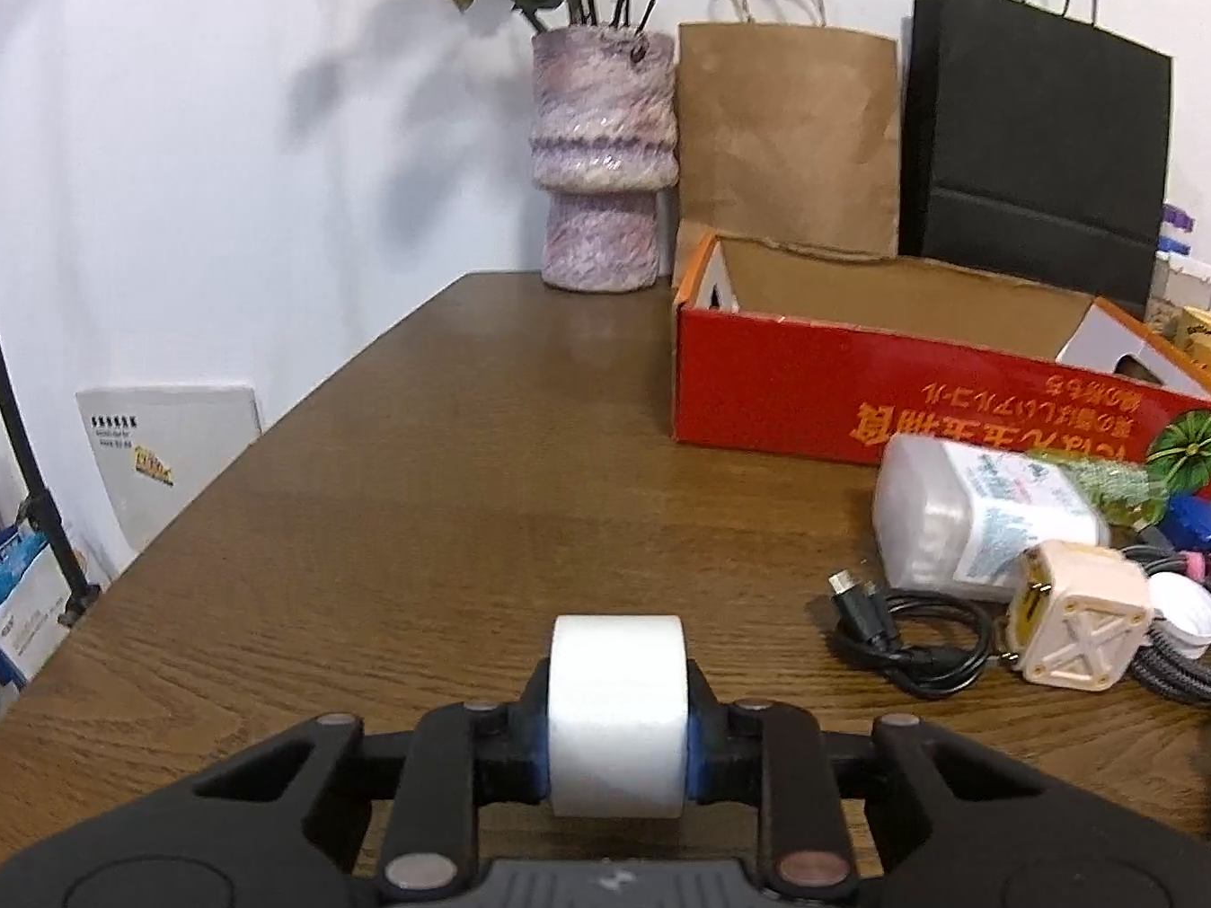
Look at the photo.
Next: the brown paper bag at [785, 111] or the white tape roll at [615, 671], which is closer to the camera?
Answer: white tape roll
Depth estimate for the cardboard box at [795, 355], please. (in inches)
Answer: 11.5
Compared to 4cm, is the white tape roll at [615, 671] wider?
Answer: no
